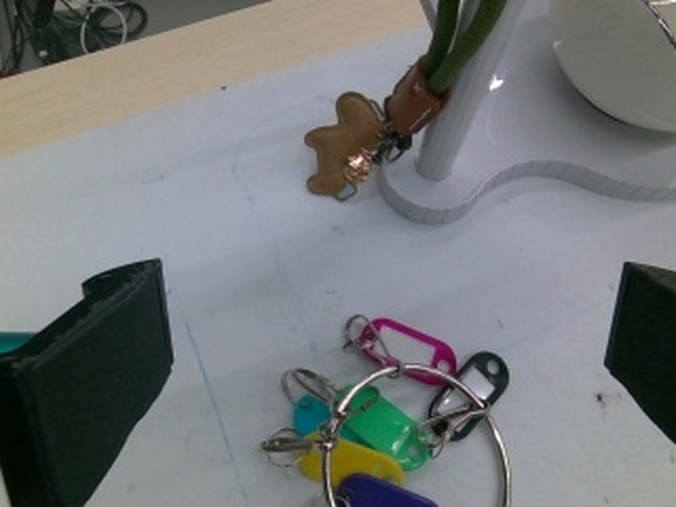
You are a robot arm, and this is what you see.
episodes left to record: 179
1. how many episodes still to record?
There are 179 episodes left to record.
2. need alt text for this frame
Wrist-camera view of colorful key tags on a metal ring and a brown charm hanging above a white surface.
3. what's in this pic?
Two dark gripper fingers frame a white tabletop with a ring of colored key tags, a brown charm on green cord, and a white stand with a wavy-edged base.
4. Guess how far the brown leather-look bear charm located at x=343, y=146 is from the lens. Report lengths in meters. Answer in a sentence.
The estimated depth of the brown leather-look bear charm located at x=343, y=146 from the camera is 0.245 m.
